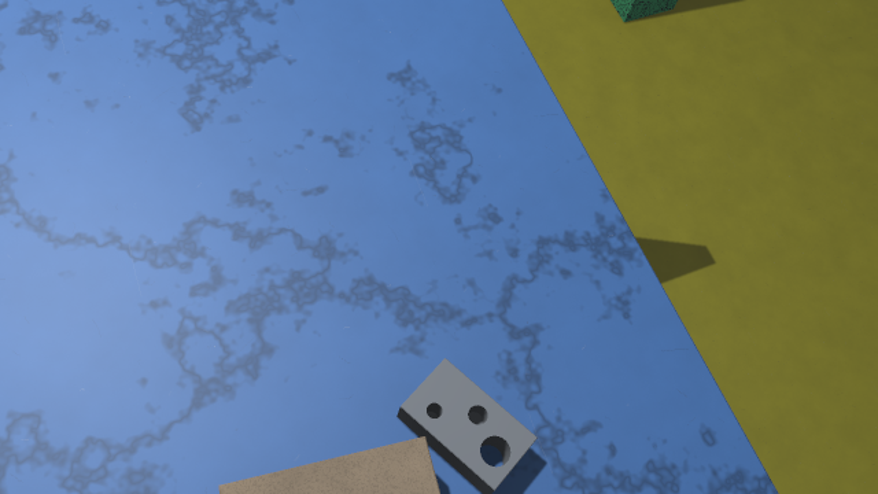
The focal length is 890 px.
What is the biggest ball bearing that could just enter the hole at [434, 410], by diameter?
0.4 inches
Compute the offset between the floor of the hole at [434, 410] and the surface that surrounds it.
0.8 inches
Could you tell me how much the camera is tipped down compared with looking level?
63°
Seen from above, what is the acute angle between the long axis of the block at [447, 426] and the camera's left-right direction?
41°
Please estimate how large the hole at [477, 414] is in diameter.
0.5 inches
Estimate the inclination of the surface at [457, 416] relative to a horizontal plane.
0°
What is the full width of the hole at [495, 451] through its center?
0.8 inches
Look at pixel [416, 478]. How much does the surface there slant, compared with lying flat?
0°
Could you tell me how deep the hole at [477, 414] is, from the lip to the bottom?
0.6 inches
